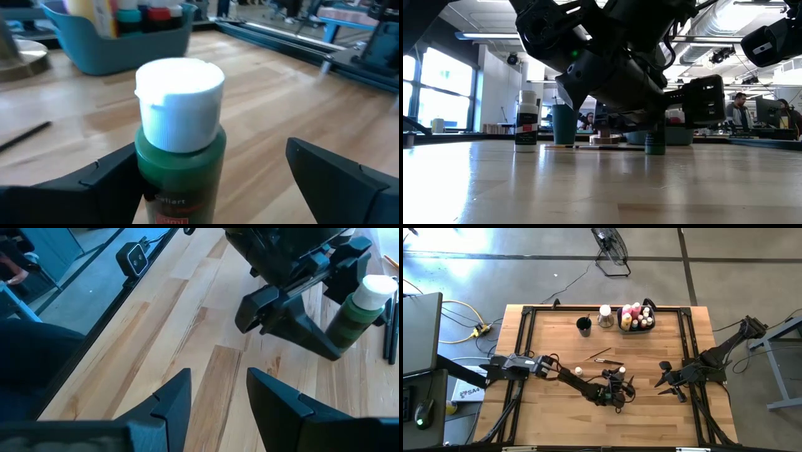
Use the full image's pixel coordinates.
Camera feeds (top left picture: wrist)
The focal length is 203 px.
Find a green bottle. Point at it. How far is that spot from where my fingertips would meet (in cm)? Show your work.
Where the fingertips would meet: at (219, 148), depth ≈ 11.0 cm
Green bottle: at (180, 154), depth ≈ 6.7 cm
Ahead = object depth - fingertip depth = 6.7 - 11.0 = -4.3 cm
Right of the fingertips ≈ -1.7 cm
Down from the fingertips ≈ -0.5 cm
Total distance = √(ahead² + right² + down²) = √((-4.3)² + (-1.7)² + (-0.5)²) = 4.7 cm
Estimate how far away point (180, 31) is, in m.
0.317
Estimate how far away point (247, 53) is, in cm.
42.1
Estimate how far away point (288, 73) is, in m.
0.345
